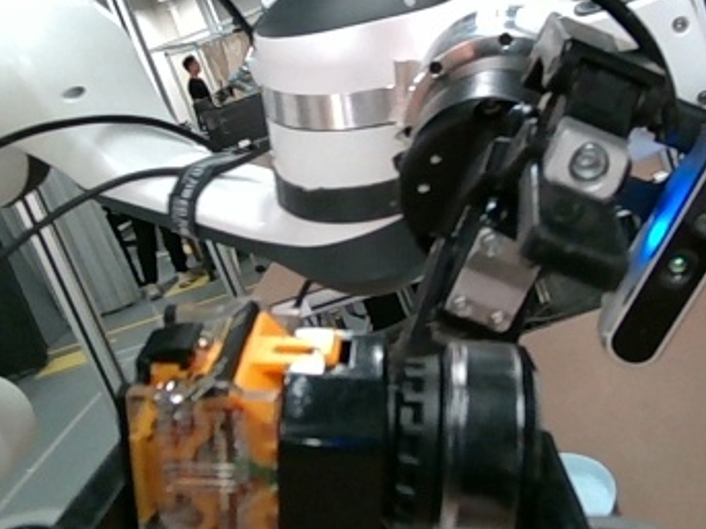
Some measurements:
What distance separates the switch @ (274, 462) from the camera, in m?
Around 0.132m.
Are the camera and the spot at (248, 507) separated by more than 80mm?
Yes.
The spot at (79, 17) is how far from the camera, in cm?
Around 46.6cm.
